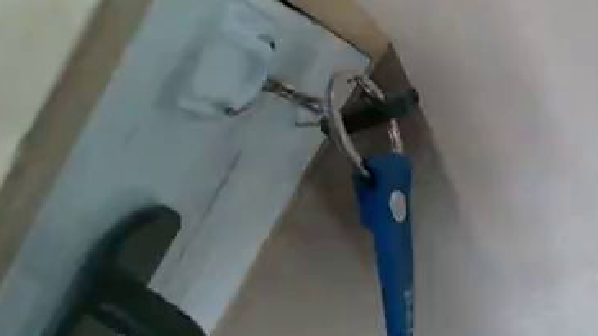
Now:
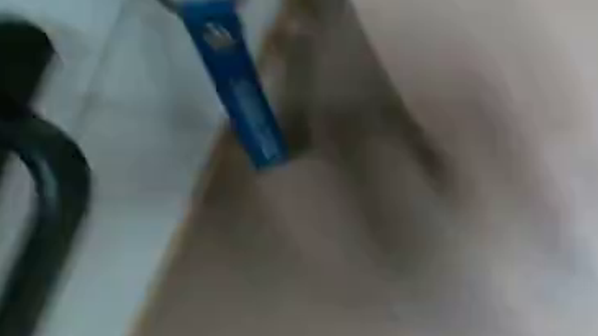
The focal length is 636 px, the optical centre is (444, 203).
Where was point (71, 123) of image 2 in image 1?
[169, 271]
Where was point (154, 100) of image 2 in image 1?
[236, 222]
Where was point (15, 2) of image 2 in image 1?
[155, 190]
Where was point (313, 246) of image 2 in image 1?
out of view
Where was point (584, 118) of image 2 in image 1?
out of view
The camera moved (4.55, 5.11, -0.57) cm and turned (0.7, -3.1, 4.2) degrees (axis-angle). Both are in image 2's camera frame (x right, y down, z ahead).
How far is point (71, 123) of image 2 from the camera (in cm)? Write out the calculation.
Same point in image 1: (169, 271)
Lens distortion: small
Without the rotation = (169, 271) rotated by (-0.7, 3.1, -4.2) degrees = (214, 296)
Shift in y = 296 − 123 = 173 px
Pixels from centre = 296 − 203 = 93 px
Depth = (focal length × move down − pixels from centre × move ahead) / shift = (636 × 5.11 − 93 × (-0.57)) / 173 = (3249.96 − (-53.01)) / 173 = 3302.97 / 173 = 19.1 cm
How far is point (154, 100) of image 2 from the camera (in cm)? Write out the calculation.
Same point in image 1: (236, 222)
Lens distortion: small
Without the rotation = (236, 222) rotated by (-0.7, 3.1, -4.2) degrees = (276, 243)
Shift in y = 243 − 100 = 143 px
Pixels from centre = 243 − 203 = 40 px
Depth = (focal length × move down − pixels from centre × move ahead) / shift = (636 × 5.11 − 40 × (-0.57)) / 143 = (3249.96 − (-22.8)) / 143 = 3272.76 / 143 = 22.9 cm
